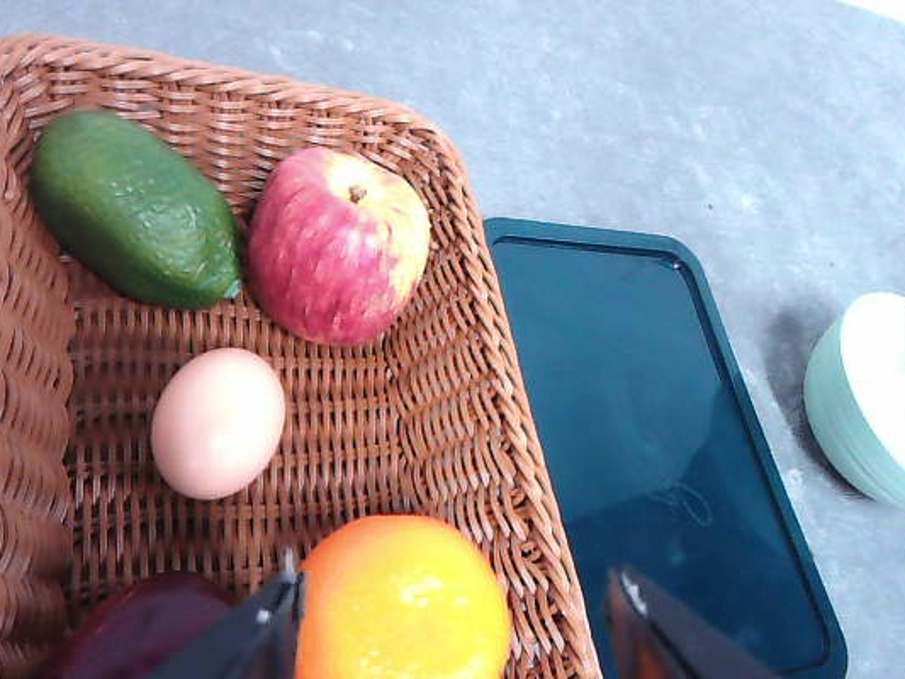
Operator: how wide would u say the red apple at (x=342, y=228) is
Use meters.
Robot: Roughly 0.067 meters.
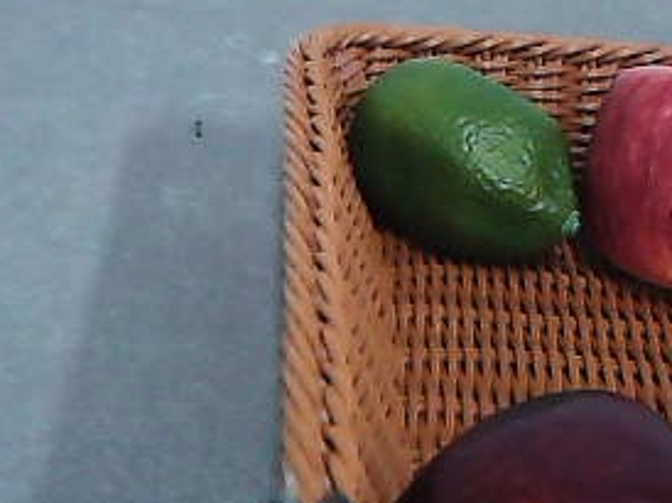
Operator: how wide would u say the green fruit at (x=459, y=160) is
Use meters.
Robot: Roughly 0.081 meters.
